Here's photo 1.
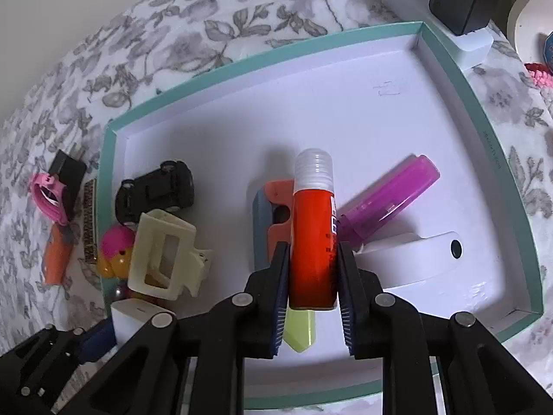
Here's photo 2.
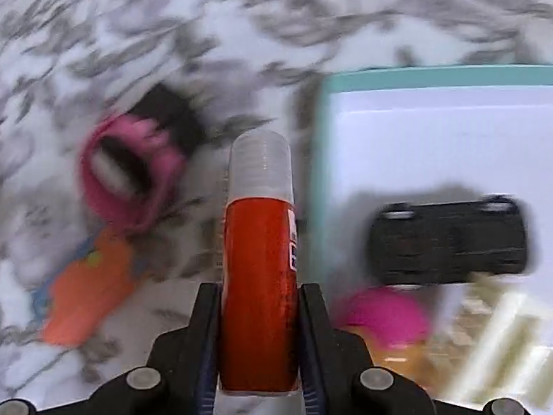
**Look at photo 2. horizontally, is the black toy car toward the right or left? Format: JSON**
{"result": "right"}

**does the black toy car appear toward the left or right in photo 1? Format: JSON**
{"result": "left"}

